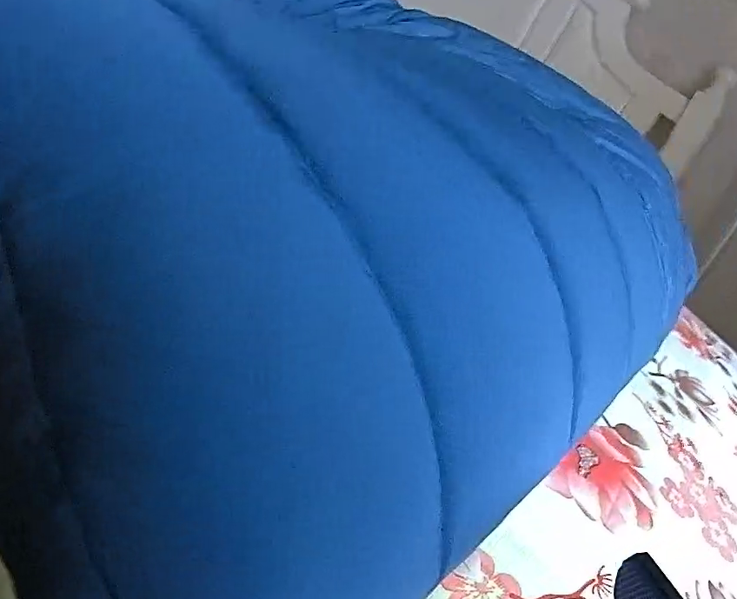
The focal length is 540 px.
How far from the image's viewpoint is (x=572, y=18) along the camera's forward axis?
121.1cm

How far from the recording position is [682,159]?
110.7cm

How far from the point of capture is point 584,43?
3.963ft

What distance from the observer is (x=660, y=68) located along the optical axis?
43.86 inches

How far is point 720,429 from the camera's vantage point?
1.106 feet

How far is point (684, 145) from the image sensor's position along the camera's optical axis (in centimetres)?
109.7

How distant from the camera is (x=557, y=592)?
0.164m

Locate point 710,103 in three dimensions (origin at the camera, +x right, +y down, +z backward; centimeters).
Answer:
(77.8, -51.5, -103.1)

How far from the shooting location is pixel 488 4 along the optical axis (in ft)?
4.402

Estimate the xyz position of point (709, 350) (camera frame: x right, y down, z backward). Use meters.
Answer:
(0.346, 0.036, -0.469)

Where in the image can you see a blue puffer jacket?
(263, 325)

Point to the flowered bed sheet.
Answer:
[696,535]
